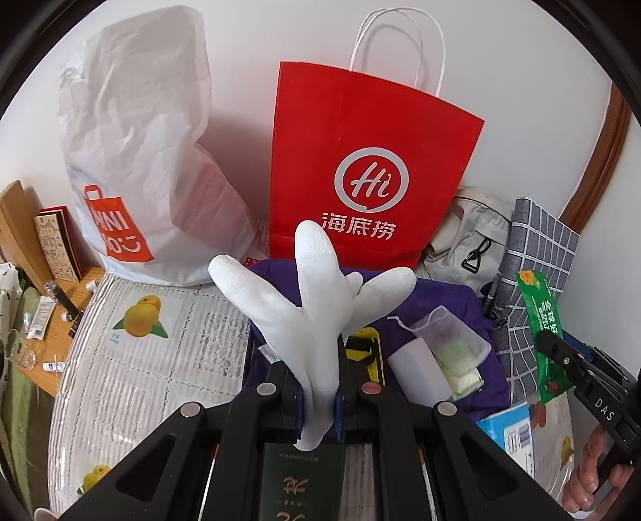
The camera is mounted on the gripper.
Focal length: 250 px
[INFO] the purple cloth bag near <441, 305>-the white roll near <417, 369> closer to camera: The white roll
[INFO] depth of the white knit glove near <309, 297>: 11.2 centimeters
[INFO] camera depth of the red paper bag near <373, 160>: 23.6 centimeters
[INFO] distance camera to the fruit-print cover near <140, 353>: 23.4 centimeters
[INFO] direct distance the white knit glove near <309, 297>–the white roll near <417, 369>: 18.8 centimeters
